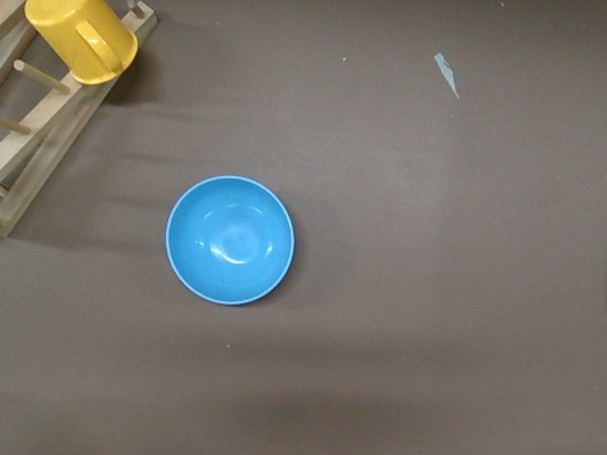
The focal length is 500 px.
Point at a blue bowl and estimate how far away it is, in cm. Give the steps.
Location: (232, 238)
Edge pixels: (165, 240), (295, 240)
Apparent span = 295 - 165 = 130 px
Physical span ~ 13.8 cm
Distance = focal length * physical span / apparent span = 500 * 13.8 / 130 = 53.1 cm
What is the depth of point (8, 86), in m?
0.553
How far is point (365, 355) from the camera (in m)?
0.589
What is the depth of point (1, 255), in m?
0.575
